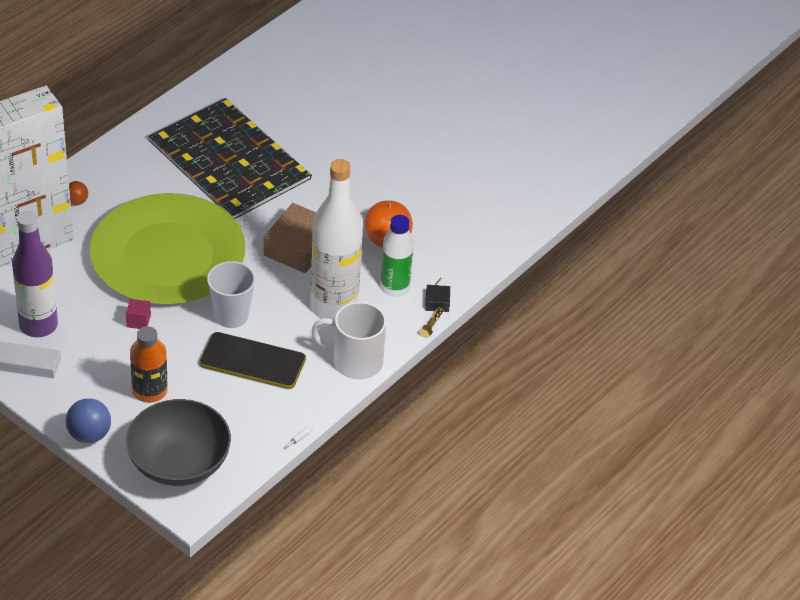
Q: Find the distance between the point at (66, 227) and the camera. In centimeters, please.
A: 337
Q: how far is the bolt seen at (430, 323) from the point at (451, 346) in real life
In centimeters, please.
A: 80
Q: The bolt seen at (430, 323) is how far from the camera, in centimeters?
A: 330
Q: Need depth of the plate seen at (164, 247) from the camera. In centimeters, please.
A: 340
Q: Tell me how far into the scene the bottle seen at (336, 247) sits, measured from the camera. In centimeters, please.
A: 319
Q: Of the two, the point at (451, 346) and the point at (63, 191), which one is farther back?
A: point at (451, 346)
Q: Looking at this photo, what's the depth of the ball seen at (78, 193), in centimeters?
A: 343
Q: How far away from the viewer does the point at (287, 238) sit, in centimeters?
A: 337
